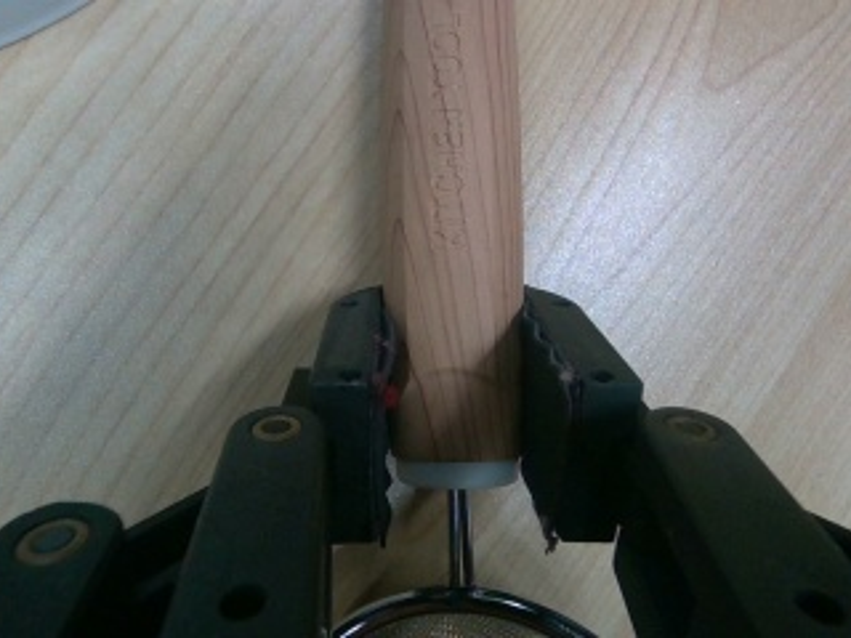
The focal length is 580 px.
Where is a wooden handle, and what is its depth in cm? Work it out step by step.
Location: (453, 147)
Opposite edges: (389, 233), (519, 233)
Size in pixels = 519 - 389 = 130 px
Actual size ≈ 2.0 cm
Distance from the camera = focal length × actual size / size in pixels = 580 × 2.0 / 130 = 8.9 cm
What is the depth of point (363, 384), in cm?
7.2
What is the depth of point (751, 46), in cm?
11.9
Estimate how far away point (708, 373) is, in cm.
11.8
